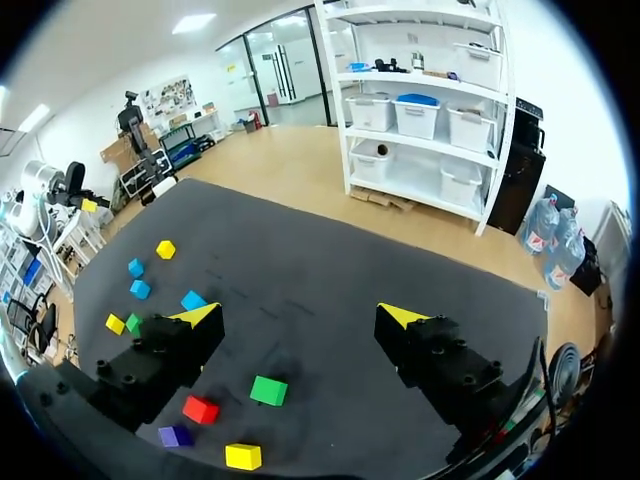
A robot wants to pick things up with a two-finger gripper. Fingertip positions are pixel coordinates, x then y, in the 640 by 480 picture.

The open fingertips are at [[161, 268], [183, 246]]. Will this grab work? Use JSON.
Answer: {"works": false, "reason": "misses"}

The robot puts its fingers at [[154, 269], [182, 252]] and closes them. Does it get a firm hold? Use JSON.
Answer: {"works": false, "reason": "misses"}

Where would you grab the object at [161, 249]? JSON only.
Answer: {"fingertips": [[159, 261], [177, 244]]}

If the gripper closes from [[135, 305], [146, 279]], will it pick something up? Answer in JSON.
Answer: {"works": true}

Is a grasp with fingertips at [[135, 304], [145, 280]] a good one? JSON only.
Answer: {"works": true}

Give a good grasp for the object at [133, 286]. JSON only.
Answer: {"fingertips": [[136, 302], [150, 281]]}

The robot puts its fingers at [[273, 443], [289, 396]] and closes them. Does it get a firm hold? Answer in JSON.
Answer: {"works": false, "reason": "finger_hits_object"}

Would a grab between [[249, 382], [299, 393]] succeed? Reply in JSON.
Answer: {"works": true}

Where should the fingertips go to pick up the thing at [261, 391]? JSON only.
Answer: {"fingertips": [[258, 363], [287, 422]]}

